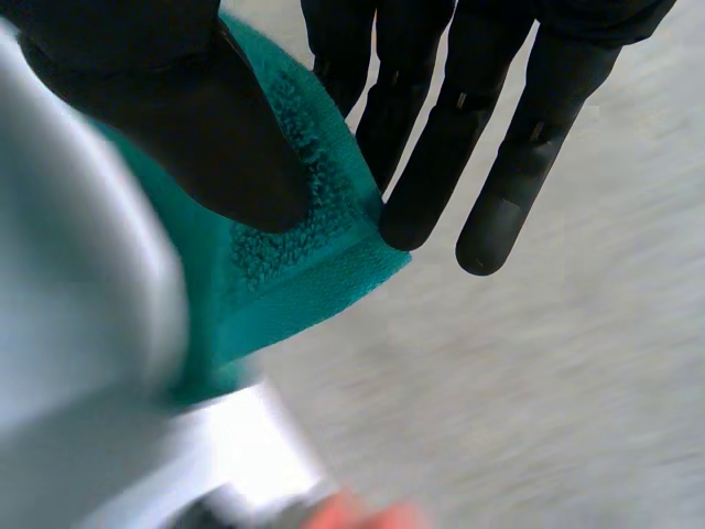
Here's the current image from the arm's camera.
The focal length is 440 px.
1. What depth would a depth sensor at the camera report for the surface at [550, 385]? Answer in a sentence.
That's 519 mm.
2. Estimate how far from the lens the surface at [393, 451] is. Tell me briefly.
Depth: 554 mm.
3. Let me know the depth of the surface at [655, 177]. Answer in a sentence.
That's 498 mm.
